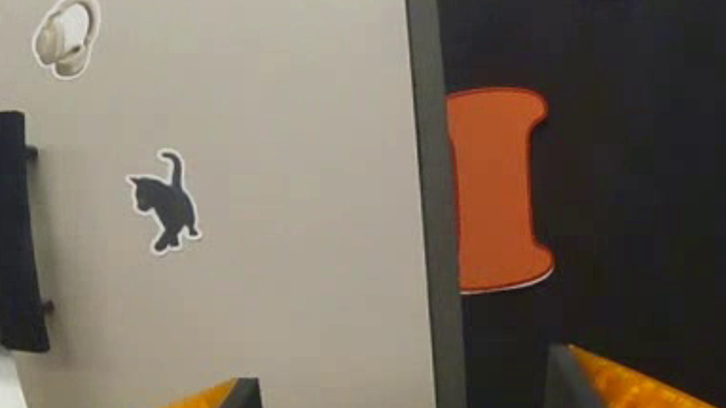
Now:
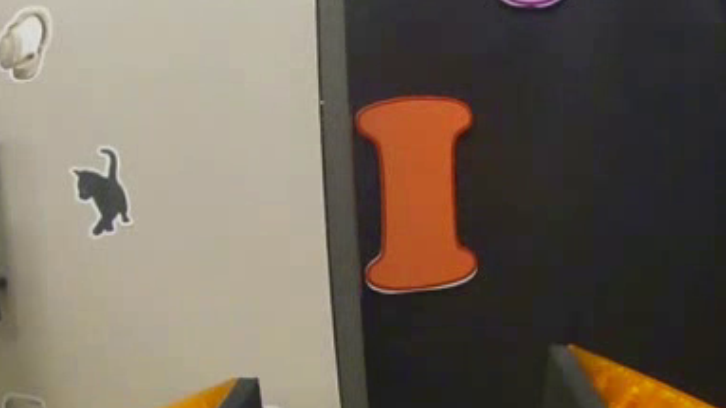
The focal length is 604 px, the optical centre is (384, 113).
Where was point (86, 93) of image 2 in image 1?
[141, 89]
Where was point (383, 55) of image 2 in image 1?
[453, 45]
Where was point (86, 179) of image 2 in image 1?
[145, 187]
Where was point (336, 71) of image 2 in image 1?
[429, 52]
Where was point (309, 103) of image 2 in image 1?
[400, 89]
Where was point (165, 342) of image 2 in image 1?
[239, 365]
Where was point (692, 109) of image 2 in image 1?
out of view
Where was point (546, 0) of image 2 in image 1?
out of view
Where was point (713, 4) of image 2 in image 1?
out of view
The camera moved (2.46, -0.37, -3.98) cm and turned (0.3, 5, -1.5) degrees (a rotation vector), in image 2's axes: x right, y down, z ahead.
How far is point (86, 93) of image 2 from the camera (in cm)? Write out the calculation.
In image 1: (141, 89)
Lens distortion: too large to triangulate
Depth by eye ≈ 33.9 cm
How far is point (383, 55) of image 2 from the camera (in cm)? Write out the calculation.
In image 1: (453, 45)
Lens distortion: too large to triangulate
Depth by eye ≈ 89.8 cm
